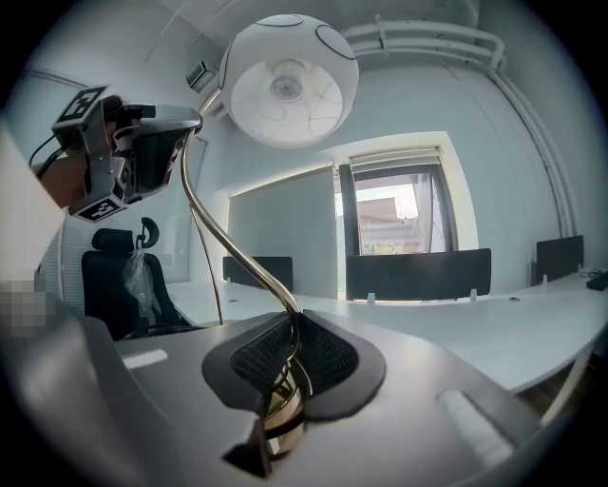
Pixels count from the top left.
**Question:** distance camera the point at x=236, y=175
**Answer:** About 1304 millimeters

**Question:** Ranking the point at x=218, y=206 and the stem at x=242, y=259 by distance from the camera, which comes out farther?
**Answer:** The point at x=218, y=206

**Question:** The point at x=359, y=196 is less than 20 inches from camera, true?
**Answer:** No

